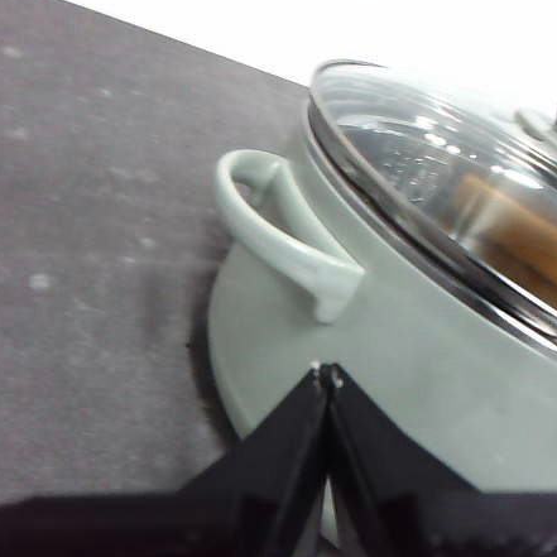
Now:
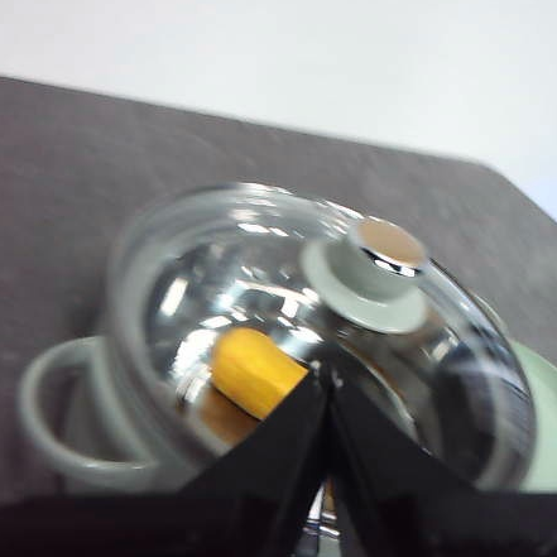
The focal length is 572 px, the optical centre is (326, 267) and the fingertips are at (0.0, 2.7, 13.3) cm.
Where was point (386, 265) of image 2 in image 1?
out of view
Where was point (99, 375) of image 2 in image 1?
[290, 184]
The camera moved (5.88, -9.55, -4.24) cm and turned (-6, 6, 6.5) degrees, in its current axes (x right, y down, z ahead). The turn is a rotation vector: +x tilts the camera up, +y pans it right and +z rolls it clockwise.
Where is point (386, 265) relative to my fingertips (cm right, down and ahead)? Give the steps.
Same point in image 1: out of view, so can't triangulate
Depth by eye ≈ 26.6 cm
Right of the camera = (x - centre x) · depth / focal length = (386 - 326) · 26.6 / 572 = 2.8 cm
Down from the camera = (y - centre y) · depth / focal length = (265 - 267) · 26.6 / 572 = -0.1 cm
From the fingertips = (right, down, depth) - fingertips = (2.8, -0.1, 26.6) - (0.0, 2.7, 13.3) = (2.8, -2.8, 13.3) cm
Would the fingertips close on that exact spot? no
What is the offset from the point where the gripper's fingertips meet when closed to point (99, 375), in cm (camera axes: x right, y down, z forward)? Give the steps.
Same point in image 1: (290, 184)
Lens distortion: small
Corrected for the turn = (290, 184) rotated by (6, -6, -6.5) degrees = (215, 128)
Disparity in y = 128 - 375 = -247 px
Pixels from centre = 128 - 267 = -139 px
Depth = (focal length · move down - pixels from centre · move ahead) / disparity = (572 · (-9.55) - (-139) · (-4.24)) / (-247) = (-5462.6 - 589.36) / (-247) = -6051.96 / (-247) = 24.5 cm
Right of the camera = (x - centre x) · depth / focal length = (99 - 326) · 24.5 / 572 = -9.7 cm
Down from the camera = (y - centre y) · depth / focal length = (375 - 267) · 24.5 / 572 = 4.6 cm
From the fingertips = (right, down, depth) - fingertips = (-9.7, 4.6, 24.5) - (0.0, 2.7, 13.3) = (-9.7, 1.9, 11.2) cm
Would the fingertips close on that exact spot? no
